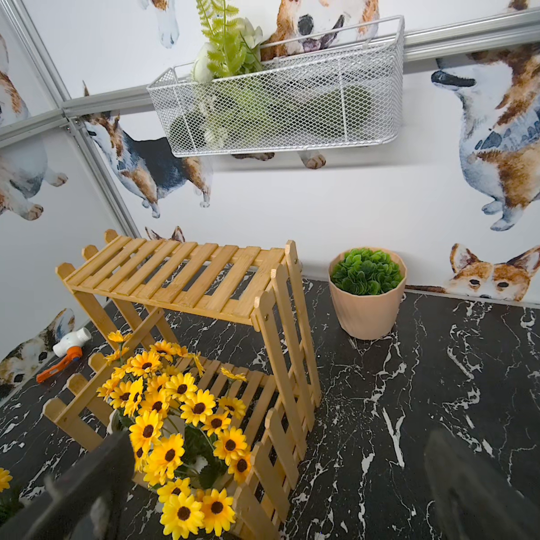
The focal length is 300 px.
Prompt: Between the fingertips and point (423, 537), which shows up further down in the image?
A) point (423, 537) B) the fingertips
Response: A

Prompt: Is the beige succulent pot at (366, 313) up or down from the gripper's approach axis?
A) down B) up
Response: A

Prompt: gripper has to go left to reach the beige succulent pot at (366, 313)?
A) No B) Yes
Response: A

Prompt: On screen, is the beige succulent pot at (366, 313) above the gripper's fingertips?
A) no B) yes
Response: B

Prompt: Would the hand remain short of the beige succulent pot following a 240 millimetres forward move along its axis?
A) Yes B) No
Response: A

